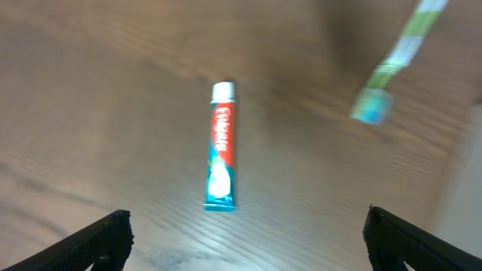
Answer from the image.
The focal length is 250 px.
Am I right that the toothpaste near column 220, row 187 is wider than 0.01 m?
(a) No
(b) Yes
Answer:
(b)
How long is the toothpaste near column 220, row 187?
(a) 0.33 m
(b) 0.14 m
(c) 0.22 m
Answer:
(b)
